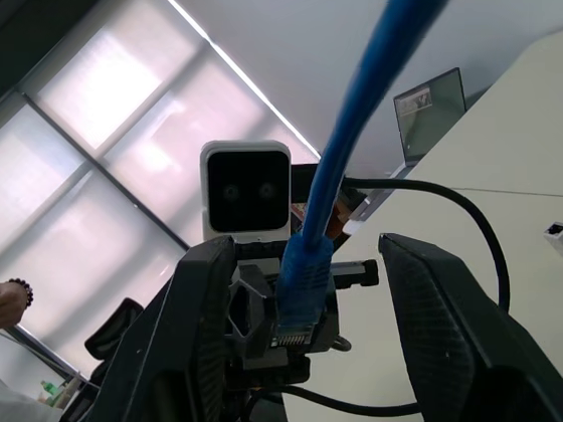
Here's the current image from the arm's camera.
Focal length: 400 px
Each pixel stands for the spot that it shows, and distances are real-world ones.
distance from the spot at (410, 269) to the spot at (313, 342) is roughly 4 inches
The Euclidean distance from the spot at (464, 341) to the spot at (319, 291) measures 2 inches.
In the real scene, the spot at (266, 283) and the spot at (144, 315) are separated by 3 inches, point to point.
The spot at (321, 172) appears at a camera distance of 3 inches.
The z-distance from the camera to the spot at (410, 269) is 3 inches.
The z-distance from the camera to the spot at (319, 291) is 4 inches.
